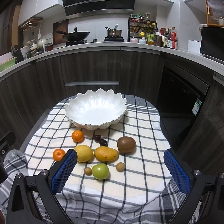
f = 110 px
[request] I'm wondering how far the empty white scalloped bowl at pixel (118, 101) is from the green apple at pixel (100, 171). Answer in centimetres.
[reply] I get 36.0 cm.
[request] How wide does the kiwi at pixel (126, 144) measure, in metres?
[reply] Around 0.063 m, I'd say.
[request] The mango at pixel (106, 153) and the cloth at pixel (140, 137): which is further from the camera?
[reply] Farther: the cloth
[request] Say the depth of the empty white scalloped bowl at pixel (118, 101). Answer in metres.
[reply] I'd estimate 0.529 m.
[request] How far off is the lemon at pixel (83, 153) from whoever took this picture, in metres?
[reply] About 0.289 m.
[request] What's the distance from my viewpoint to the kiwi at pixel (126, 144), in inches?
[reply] Close to 12.9 in.
